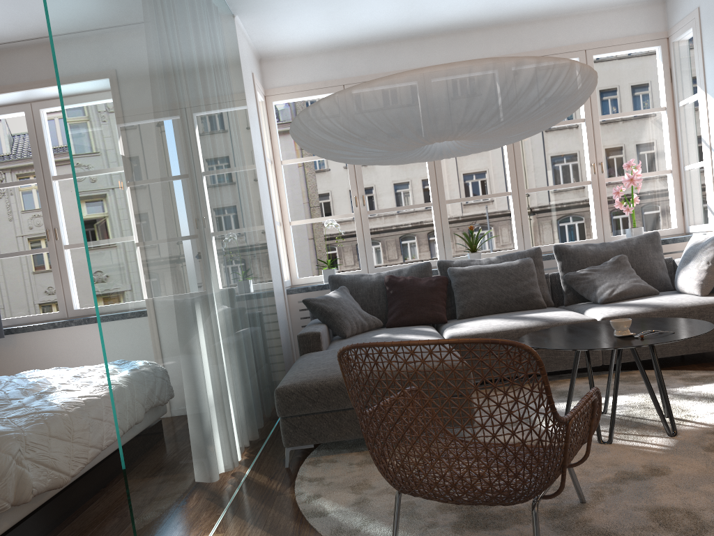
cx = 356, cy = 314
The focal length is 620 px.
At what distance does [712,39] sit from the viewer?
15.1ft

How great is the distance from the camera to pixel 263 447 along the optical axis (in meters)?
3.44

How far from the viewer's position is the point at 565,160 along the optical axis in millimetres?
51800

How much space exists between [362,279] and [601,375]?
187cm

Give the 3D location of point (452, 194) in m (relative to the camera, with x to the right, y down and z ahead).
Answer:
(8.99, -11.33, 58.26)

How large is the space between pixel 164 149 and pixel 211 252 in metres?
0.61

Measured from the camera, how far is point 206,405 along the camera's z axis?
8.24ft

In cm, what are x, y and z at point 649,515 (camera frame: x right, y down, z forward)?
(96, 66, 202)

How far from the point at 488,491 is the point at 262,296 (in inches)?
101

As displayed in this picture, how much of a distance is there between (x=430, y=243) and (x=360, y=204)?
54.8 meters

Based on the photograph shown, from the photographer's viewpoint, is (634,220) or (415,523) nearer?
(415,523)

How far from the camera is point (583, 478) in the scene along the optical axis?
238 cm

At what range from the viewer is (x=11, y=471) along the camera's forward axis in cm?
218

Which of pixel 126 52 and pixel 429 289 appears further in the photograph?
pixel 429 289

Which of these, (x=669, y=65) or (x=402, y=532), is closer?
(x=402, y=532)

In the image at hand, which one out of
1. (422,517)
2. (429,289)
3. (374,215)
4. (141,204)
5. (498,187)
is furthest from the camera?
(374,215)

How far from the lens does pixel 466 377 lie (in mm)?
1681

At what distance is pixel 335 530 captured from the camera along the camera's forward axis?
2.23 m

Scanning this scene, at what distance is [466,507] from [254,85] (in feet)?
12.4

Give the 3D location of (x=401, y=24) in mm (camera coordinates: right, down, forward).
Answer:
(361, -2322, 4947)

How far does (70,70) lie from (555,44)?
4615mm

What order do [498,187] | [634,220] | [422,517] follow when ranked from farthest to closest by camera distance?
[498,187] > [634,220] > [422,517]

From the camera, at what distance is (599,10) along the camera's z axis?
519cm
